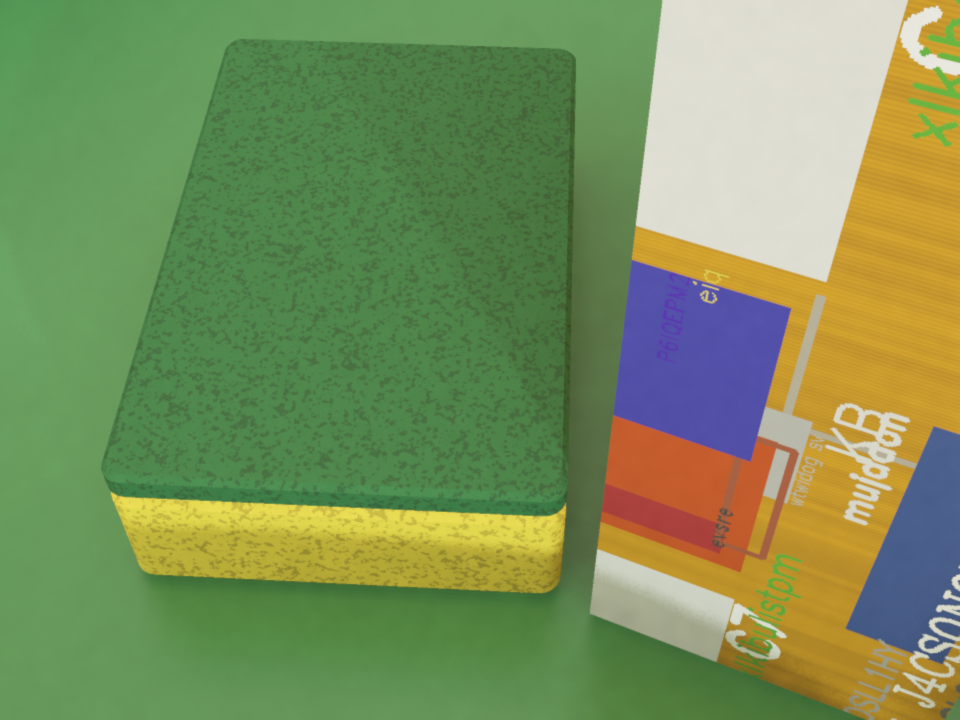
Is the gap between the camera and the sponge located at [361, 325] smaller than 40 cm? Write 1 for yes and 0 for no.
Answer:
1
which is deeper the surface at [377, 134] or the surface at [715, 182]
Answer:
the surface at [377, 134]
Roughly how much farther back than the surface at [785, 122] is the surface at [340, 562]?
Answer:
about 8.7 cm
Which is the more faraway one, the surface at [551, 98] or the surface at [435, 548]?
Answer:
the surface at [551, 98]
What is the distance between the sponge located at [361, 325] and the surface at [551, 98], measured point to point?
Answer:
about 6.9 cm
I need to know: is the surface at [225, 396] over 9.2 cm from the camera? Write 1 for yes and 0 for no.
Answer:
1
What's the straight distance from the surface at [340, 562] over to the surface at [377, 134]?
Answer:
about 8.6 cm
